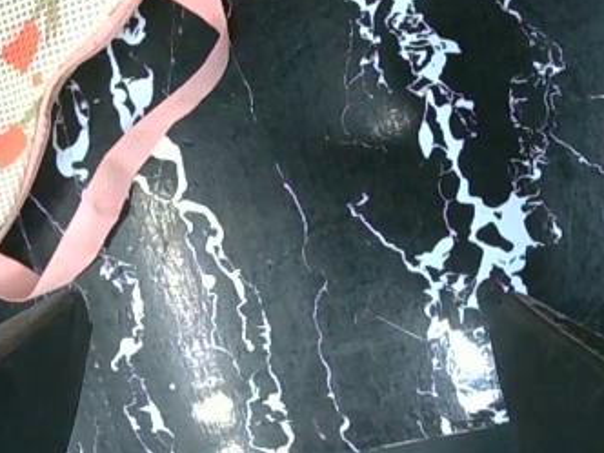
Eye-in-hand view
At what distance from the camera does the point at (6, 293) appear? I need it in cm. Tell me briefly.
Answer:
Looks like 36.0 cm.
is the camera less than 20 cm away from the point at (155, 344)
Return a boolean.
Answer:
false
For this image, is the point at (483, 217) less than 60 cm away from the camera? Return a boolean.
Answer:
true
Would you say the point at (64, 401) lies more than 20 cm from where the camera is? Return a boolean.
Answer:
false
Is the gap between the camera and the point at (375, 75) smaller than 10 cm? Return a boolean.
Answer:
false
